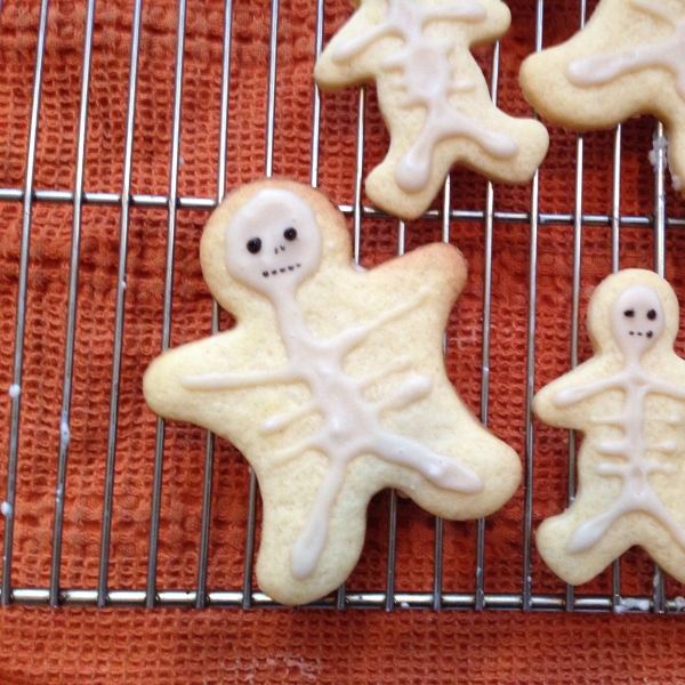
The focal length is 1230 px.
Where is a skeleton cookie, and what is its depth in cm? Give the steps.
Location: (329, 383)
Opposite edges: (254, 184), (360, 550)
Size in pixels = √((360 - 254)² + (550 - 184)²) = 381 px
Actual size ≈ 10.1 cm
Depth = focal length · actual size / size in pixels = 1230 · 10.1 / 381 = 32.6 cm
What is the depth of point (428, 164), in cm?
33.4
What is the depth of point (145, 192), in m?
0.361
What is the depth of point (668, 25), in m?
0.344
